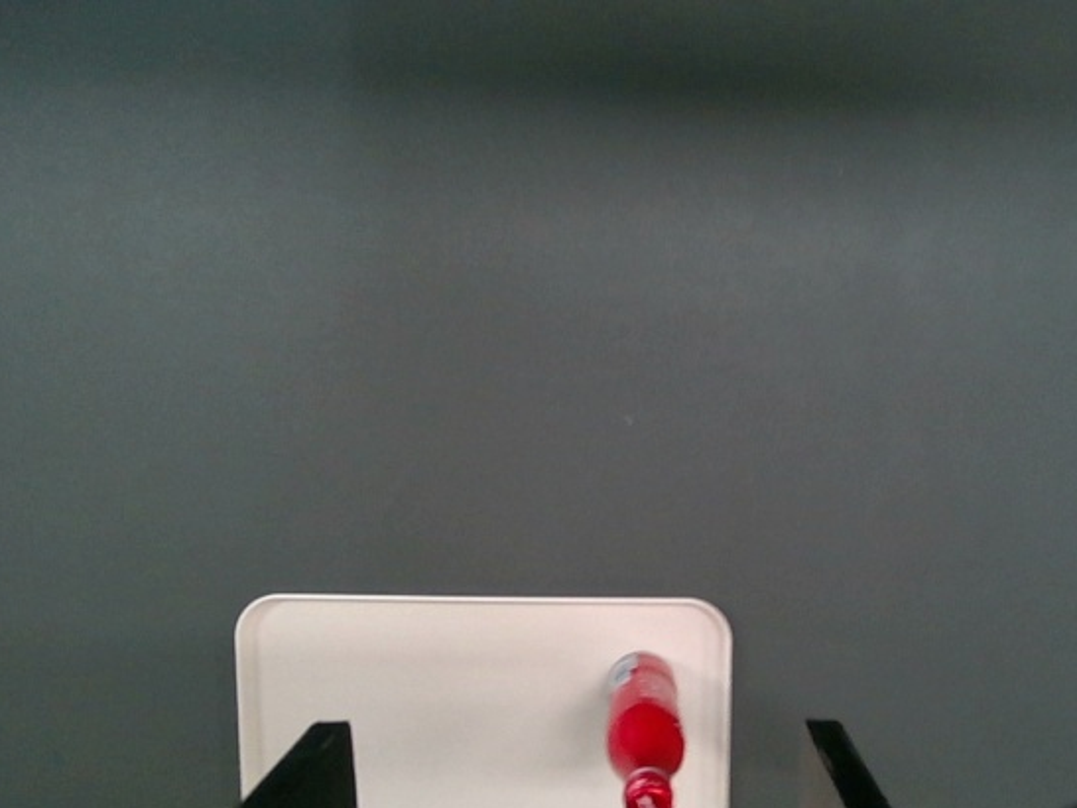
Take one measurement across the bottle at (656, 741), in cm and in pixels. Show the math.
Real size: about 4.9 cm
Edges: (607, 741), (684, 741)
Apparent size = 684 - 607 = 77 px
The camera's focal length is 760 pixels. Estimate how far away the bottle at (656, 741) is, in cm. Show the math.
Depth = focal length * real size / apparent size = 760 * 4.9 / 77 = 48.4 cm
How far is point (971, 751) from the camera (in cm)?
60.3
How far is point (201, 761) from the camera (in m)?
0.595
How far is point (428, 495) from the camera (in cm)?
58.1
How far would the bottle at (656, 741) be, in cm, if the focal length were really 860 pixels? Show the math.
Depth = focal length * real size / apparent size = 860 * 4.9 / 77 = 54.7 cm
